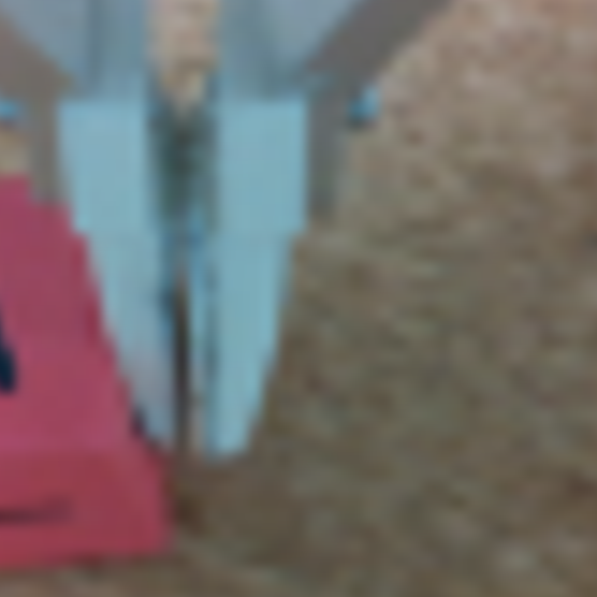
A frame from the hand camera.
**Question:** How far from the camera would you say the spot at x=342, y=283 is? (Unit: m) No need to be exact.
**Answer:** 0.21 m

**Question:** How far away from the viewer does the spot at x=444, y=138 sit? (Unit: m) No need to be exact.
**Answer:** 0.22 m

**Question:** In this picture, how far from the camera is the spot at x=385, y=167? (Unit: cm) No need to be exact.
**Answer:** 22 cm

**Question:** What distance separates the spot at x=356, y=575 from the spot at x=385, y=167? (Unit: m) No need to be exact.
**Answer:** 0.06 m

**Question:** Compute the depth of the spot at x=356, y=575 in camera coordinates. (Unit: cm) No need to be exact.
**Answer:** 19 cm

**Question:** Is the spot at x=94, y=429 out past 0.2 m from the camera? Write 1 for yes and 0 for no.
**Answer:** 0

